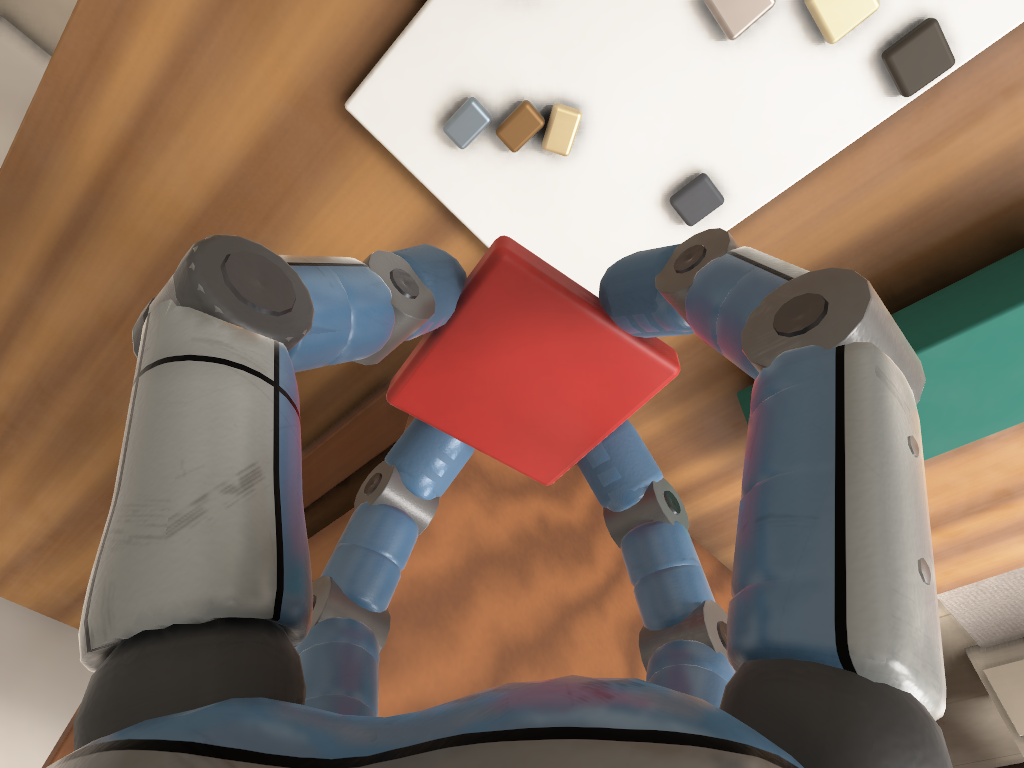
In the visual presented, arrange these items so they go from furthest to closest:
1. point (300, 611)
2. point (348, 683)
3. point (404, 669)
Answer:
point (404, 669)
point (348, 683)
point (300, 611)

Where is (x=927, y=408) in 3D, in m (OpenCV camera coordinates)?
(0.190, 0.011, 0.269)

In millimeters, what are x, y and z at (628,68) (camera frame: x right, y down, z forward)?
(44, -120, 223)

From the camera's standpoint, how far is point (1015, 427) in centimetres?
32.9

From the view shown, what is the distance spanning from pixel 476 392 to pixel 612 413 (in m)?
0.03

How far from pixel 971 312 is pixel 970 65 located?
0.313 ft

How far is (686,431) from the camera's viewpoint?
347 millimetres

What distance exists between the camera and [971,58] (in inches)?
8.44

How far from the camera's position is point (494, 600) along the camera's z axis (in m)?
0.23

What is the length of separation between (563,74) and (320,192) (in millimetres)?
121

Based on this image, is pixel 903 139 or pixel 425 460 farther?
pixel 903 139

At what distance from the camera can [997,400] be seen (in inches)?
10.36

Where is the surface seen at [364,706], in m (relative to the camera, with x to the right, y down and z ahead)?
(-0.024, 0.052, 0.095)

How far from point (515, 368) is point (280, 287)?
2.15 inches

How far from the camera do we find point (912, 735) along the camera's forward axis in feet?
0.13

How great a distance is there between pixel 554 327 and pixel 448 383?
2.5 cm

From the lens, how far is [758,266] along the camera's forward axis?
7.9 cm

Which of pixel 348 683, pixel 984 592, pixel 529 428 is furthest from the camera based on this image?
pixel 984 592

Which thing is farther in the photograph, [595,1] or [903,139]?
[903,139]

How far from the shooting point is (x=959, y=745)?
235.7 cm

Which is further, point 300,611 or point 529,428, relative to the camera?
point 529,428

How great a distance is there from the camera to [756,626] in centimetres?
4.8

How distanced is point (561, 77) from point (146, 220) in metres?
0.21
